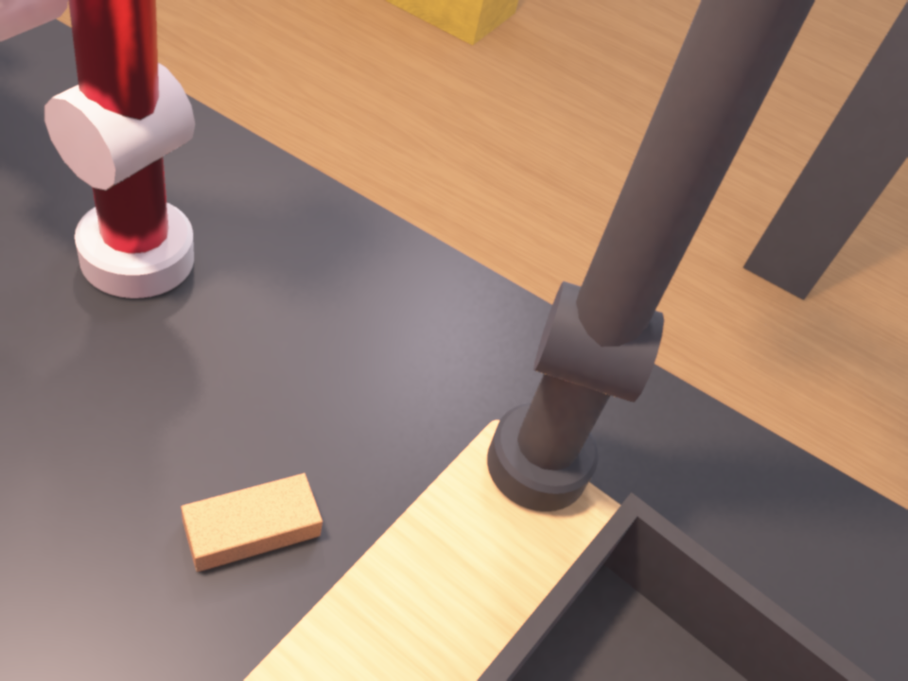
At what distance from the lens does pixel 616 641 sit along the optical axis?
0.608 meters

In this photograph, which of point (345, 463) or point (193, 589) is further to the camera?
point (345, 463)

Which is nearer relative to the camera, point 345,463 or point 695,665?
point 695,665

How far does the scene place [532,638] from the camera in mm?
522

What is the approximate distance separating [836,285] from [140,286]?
2.021 m

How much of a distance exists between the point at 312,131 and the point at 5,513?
6.016ft

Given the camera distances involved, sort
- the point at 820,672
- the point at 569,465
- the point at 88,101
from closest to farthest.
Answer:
the point at 820,672, the point at 88,101, the point at 569,465

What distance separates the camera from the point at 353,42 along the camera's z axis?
2.596 meters

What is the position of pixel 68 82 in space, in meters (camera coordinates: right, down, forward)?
(-0.380, -0.254, 0.877)

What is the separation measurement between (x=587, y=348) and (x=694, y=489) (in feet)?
0.740

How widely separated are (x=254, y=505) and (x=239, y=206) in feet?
1.050

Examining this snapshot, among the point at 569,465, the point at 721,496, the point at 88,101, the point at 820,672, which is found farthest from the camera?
the point at 721,496

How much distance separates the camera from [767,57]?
405 mm

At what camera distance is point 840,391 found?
206.1 cm

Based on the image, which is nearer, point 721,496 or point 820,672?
point 820,672

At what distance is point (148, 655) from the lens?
0.548 metres

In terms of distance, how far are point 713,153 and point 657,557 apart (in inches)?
11.28

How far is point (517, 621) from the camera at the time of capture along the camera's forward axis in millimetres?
607

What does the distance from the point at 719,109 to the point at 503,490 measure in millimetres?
337

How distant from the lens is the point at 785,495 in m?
0.719

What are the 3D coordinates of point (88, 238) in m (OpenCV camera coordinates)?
(-0.291, -0.081, 0.707)

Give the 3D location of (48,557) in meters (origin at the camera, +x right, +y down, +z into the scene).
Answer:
(-0.262, 0.140, 0.576)

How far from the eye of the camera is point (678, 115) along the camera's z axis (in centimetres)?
43.6
